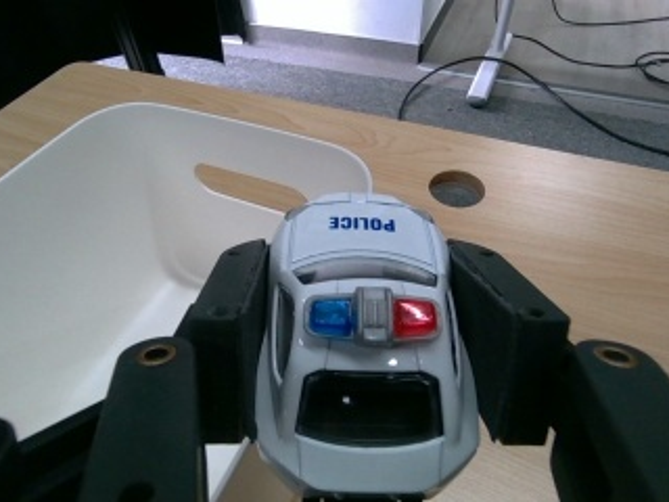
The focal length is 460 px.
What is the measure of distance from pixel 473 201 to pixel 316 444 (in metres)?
0.38

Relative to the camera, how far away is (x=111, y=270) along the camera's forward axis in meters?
0.30

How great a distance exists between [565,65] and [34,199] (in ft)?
6.29

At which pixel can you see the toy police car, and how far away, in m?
[366, 346], 0.081 m

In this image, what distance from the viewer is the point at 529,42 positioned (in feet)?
6.01

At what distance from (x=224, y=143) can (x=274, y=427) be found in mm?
208

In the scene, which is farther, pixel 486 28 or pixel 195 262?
pixel 486 28

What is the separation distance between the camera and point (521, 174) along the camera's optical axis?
0.43 meters

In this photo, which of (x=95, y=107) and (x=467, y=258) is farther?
(x=95, y=107)

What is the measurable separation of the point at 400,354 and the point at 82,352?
288 mm

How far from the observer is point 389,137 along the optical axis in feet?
1.55

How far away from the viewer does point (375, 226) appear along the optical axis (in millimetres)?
96

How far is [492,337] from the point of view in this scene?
0.268ft

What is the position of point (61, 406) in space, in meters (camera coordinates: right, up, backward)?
(-0.177, -0.101, -0.285)

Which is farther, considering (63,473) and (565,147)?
(565,147)

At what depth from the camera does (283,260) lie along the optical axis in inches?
3.64

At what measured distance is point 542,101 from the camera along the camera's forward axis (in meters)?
1.59

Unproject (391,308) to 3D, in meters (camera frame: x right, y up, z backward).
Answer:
(0.010, -0.010, -0.081)
